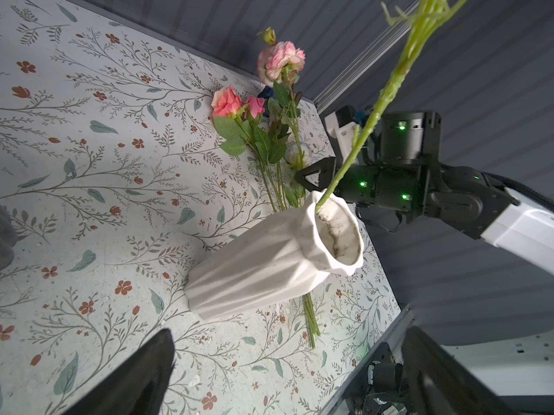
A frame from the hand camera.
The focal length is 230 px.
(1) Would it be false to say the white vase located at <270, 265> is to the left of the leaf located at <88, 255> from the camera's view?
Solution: yes
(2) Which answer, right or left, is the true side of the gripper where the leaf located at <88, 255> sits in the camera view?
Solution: left
